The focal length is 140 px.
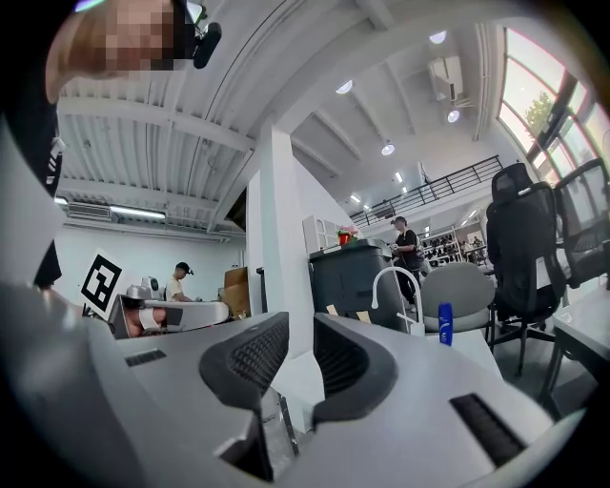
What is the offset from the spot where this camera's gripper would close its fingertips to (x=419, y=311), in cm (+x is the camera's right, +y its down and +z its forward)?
(44.5, 21.2, 32.0)

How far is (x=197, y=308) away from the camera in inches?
5.04

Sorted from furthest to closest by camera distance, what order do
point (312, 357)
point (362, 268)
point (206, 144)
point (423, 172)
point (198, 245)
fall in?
point (423, 172) > point (198, 245) > point (206, 144) > point (362, 268) > point (312, 357)

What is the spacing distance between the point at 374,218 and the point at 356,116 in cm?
415.3

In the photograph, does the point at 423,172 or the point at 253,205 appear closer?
the point at 253,205

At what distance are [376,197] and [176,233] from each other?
7.785 meters

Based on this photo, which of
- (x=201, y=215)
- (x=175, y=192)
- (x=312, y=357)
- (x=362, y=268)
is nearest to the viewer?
(x=312, y=357)

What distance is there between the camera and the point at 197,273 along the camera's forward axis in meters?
3.382

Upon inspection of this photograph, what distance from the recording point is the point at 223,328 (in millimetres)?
69

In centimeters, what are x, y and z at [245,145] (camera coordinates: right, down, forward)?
(-73.6, -120.3, 152.8)

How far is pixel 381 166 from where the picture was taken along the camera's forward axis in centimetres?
529.3

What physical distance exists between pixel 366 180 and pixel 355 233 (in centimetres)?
613.1

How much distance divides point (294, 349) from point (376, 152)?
6.956m

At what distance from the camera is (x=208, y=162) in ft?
5.834

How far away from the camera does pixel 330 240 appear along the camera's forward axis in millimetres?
2569

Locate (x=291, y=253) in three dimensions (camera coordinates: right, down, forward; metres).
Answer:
(-0.088, 0.078, 0.952)

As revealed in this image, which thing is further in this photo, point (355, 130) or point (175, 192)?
point (355, 130)

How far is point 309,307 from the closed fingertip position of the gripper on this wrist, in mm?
911

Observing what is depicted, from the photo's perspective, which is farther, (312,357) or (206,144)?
(206,144)

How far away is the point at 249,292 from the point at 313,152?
5520 mm

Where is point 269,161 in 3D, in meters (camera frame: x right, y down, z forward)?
(-0.302, -0.690, 1.129)

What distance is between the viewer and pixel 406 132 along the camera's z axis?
404.4cm

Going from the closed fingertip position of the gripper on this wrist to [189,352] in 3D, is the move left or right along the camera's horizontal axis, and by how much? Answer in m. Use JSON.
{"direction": "left", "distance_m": 0.043}

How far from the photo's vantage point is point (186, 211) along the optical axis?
2908 millimetres

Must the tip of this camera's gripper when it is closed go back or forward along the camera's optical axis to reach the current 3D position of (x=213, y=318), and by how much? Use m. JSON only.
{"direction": "forward", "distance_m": 0.029}

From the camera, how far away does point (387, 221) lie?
5261 millimetres

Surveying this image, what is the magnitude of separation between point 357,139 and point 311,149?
1875 millimetres
